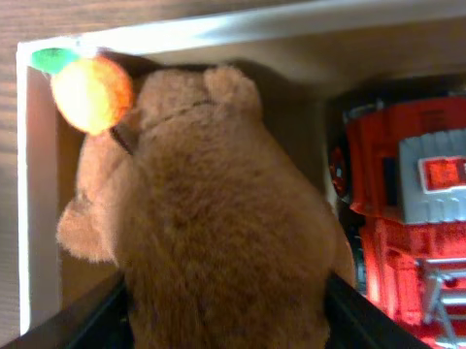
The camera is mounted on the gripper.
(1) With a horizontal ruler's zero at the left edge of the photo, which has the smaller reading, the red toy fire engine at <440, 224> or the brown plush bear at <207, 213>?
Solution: the brown plush bear
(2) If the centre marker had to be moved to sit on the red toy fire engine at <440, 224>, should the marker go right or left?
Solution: right
